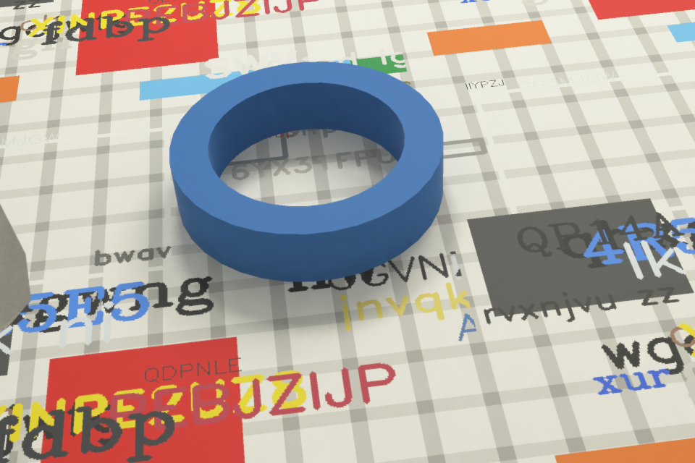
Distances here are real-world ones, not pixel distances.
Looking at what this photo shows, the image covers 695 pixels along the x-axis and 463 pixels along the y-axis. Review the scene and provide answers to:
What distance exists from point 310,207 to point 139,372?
0.08 meters

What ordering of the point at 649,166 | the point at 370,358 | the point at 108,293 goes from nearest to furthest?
the point at 370,358 → the point at 108,293 → the point at 649,166

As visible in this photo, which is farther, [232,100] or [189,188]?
[232,100]

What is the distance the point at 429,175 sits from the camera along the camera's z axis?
0.43 m

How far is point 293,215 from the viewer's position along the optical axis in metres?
0.42

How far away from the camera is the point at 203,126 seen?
46.3 centimetres

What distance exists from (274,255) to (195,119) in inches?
3.00

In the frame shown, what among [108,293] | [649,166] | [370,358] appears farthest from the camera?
[649,166]

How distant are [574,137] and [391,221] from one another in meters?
0.10

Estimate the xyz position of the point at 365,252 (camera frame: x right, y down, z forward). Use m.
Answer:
(0.006, 0.008, 0.428)

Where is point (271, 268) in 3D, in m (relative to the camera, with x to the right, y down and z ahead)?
(-0.028, 0.014, 0.429)

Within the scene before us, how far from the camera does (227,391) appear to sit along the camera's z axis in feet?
1.30

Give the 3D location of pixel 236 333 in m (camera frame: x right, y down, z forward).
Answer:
(-0.039, 0.036, 0.414)

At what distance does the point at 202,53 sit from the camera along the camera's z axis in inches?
21.36

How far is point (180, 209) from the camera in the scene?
1.477 feet

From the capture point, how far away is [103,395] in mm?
396

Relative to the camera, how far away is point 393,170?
1.437 feet

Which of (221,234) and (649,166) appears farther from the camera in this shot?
(649,166)

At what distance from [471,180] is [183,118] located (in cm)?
11.7

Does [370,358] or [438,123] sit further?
[438,123]

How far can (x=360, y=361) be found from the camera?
0.40 meters

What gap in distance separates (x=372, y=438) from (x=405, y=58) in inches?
8.36

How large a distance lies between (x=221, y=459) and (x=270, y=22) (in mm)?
253
